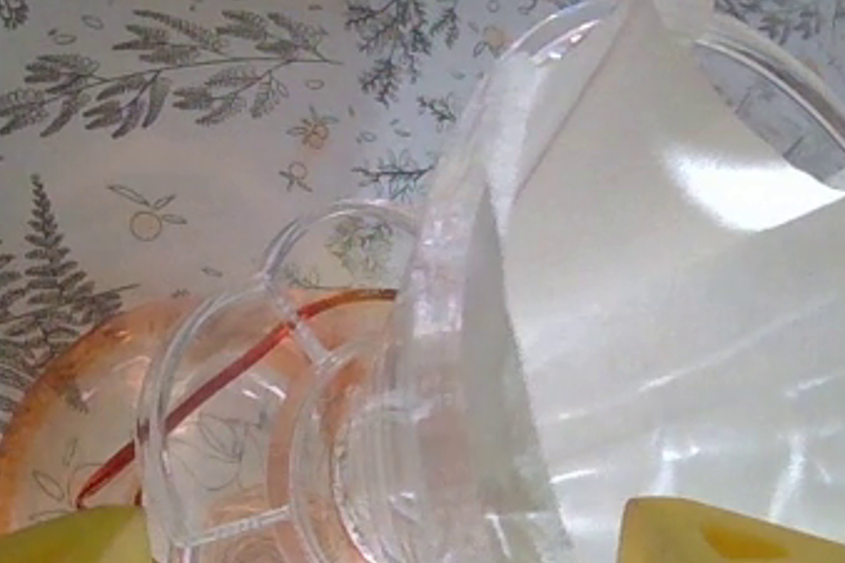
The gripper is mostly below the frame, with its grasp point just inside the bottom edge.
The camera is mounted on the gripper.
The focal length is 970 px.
I need the approach-axis distance from the fingertips to the filter @ [759, 340].
Answer:
Still 55mm.
how far left or right do the fingers have to go to be in line with the filter @ [759, 340]
Answer:
58mm to the right, approximately.
